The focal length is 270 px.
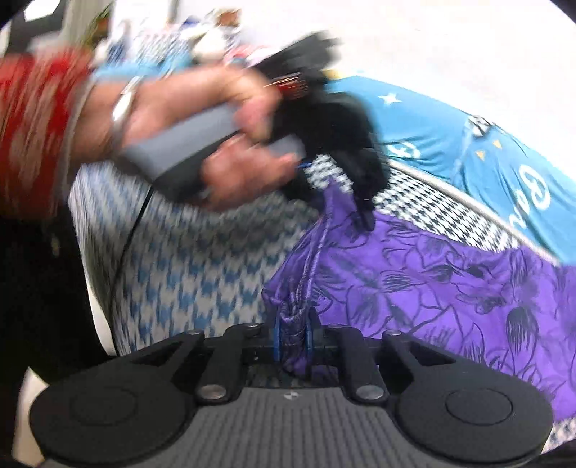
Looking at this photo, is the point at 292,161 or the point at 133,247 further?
the point at 133,247

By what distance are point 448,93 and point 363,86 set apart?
209 mm

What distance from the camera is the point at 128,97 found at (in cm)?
12.2

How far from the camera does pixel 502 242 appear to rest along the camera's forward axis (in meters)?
0.342

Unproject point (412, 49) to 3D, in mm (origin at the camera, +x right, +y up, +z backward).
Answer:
(302, 498, -478)

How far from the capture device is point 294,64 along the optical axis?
0.482 ft

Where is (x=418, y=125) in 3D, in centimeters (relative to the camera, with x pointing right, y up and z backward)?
(26.8, 26.1, -47.7)

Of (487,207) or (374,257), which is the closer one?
(374,257)

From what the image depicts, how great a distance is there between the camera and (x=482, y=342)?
0.177 m

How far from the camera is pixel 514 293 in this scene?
223 millimetres

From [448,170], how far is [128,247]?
1.804ft

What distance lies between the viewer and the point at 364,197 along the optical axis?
230 millimetres

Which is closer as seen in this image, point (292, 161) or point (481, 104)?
point (292, 161)

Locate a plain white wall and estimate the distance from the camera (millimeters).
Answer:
(449, 47), 411 millimeters

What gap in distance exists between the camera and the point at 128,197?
0.970 ft

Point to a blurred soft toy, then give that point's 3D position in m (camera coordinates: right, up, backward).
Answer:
(213,45), at (-0.207, 0.539, -0.535)

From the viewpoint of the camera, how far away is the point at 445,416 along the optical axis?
42 mm

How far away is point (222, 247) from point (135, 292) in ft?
0.303

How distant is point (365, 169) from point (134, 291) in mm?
215
